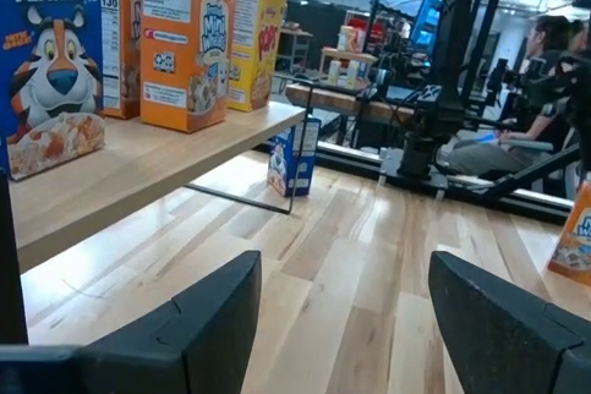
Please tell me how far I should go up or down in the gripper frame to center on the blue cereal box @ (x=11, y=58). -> Up 56 mm
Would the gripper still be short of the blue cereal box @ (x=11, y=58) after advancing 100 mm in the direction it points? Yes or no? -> No
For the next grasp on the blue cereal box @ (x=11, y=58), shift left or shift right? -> Left
